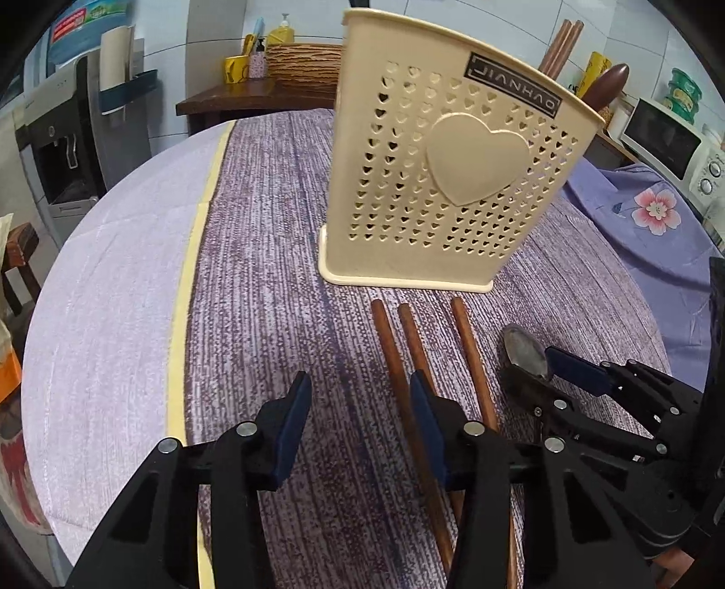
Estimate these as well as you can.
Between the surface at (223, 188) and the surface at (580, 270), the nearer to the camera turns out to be the surface at (223, 188).
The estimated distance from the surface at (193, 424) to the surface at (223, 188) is 21.0 centimeters.
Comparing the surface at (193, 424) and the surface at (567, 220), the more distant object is the surface at (567, 220).
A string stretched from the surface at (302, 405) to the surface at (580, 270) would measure 33.7 centimeters.
